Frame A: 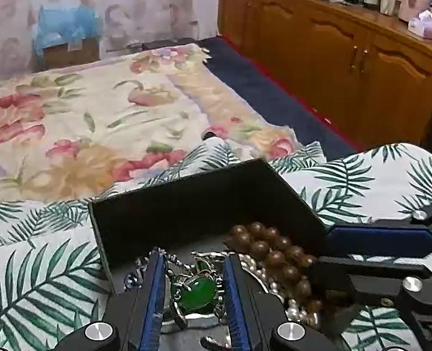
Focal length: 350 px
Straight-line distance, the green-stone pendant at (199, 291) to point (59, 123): 2.8 feet.
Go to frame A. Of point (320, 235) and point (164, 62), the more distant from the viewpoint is point (164, 62).
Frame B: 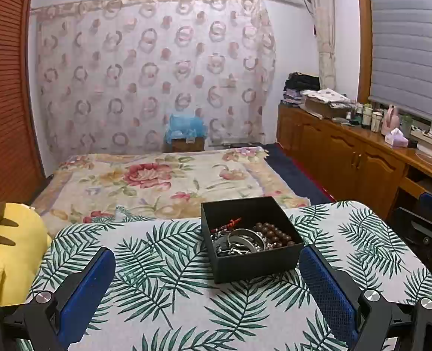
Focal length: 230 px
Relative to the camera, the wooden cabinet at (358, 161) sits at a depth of 4.4 feet.
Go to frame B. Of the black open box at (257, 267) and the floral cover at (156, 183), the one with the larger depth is the floral cover.
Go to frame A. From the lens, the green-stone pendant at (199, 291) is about 0.6 feet away.
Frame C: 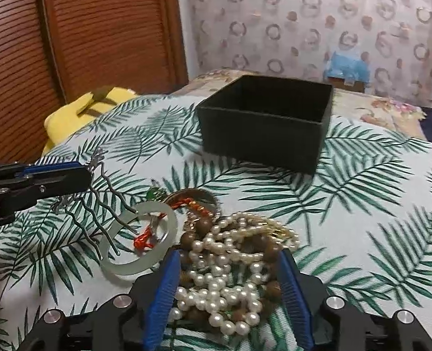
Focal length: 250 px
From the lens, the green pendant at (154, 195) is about 0.7 feet away.
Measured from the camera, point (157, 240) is 0.6 feet away.
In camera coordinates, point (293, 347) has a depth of 0.4 feet.
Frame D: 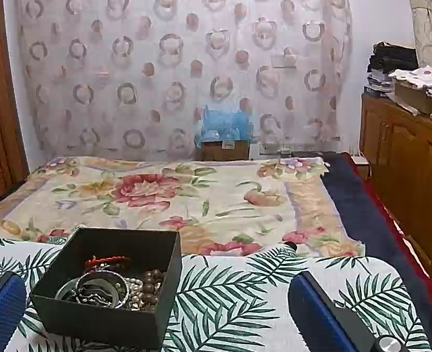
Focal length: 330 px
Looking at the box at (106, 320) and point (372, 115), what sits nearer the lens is the box at (106, 320).
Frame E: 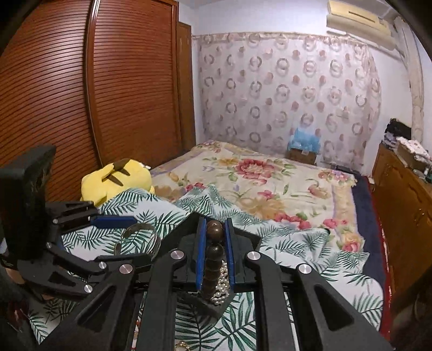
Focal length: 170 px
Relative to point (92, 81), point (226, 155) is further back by 2.4 feet.
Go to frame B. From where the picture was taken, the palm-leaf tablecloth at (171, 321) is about 0.8 feet away.
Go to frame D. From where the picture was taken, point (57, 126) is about 7.0 feet away.
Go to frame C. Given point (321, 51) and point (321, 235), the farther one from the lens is point (321, 51).
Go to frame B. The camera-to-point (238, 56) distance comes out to 6.4 feet.
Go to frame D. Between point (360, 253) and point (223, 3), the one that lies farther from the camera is point (223, 3).
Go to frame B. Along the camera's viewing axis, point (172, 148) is 6.5 feet out.
